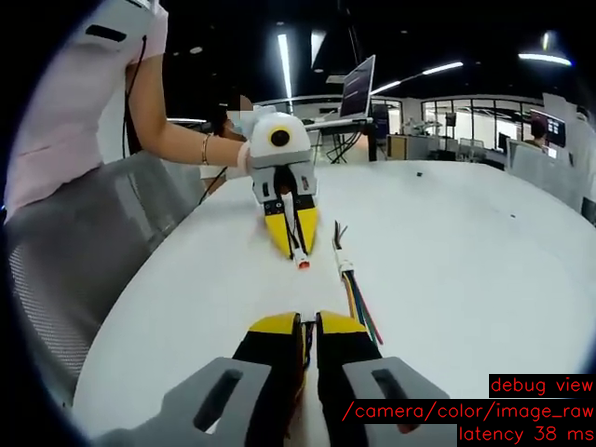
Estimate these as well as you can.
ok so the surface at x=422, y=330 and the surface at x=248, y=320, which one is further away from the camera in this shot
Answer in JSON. {"answer": "surface at x=248, y=320"}
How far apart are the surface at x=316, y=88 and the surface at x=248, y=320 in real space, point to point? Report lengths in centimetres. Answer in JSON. {"answer_cm": 608.1}
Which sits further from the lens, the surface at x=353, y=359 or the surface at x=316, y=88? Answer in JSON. {"answer": "surface at x=316, y=88"}
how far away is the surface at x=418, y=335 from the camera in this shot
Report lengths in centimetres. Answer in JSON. {"answer_cm": 9.6}
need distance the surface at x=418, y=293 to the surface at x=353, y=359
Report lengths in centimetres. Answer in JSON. {"answer_cm": 9.3}
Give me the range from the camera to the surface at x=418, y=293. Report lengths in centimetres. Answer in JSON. {"answer_cm": 12.6}
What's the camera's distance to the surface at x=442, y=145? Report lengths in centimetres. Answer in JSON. {"answer_cm": 381.4}
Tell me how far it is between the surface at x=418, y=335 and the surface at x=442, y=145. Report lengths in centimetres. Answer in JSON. {"answer_cm": 553.1}
